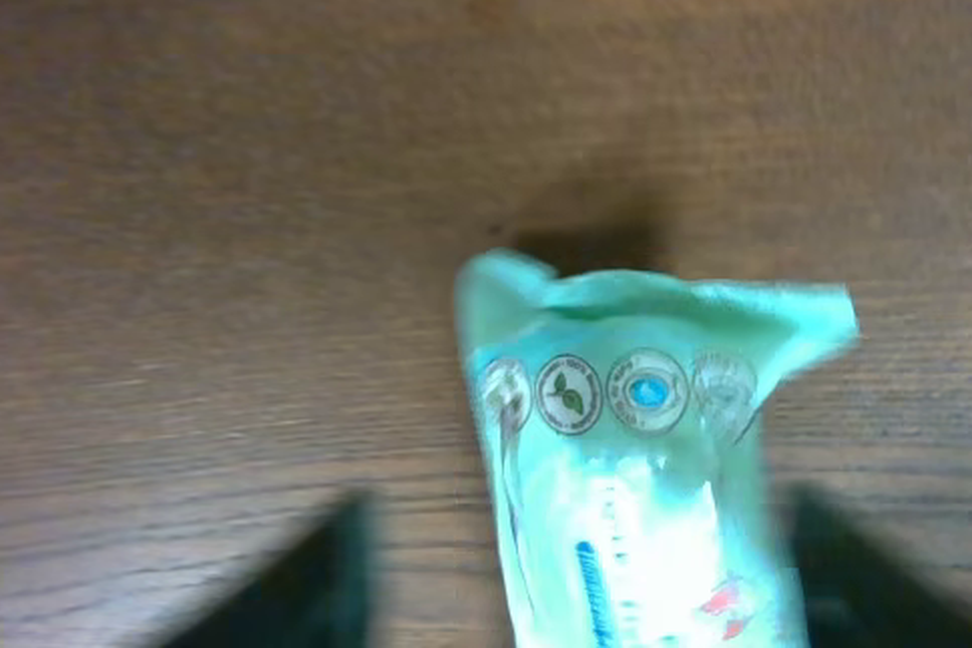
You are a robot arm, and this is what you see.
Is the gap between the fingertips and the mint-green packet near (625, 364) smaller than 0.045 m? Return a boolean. True
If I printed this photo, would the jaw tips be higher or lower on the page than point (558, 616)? Higher
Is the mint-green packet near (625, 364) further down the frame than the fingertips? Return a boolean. False
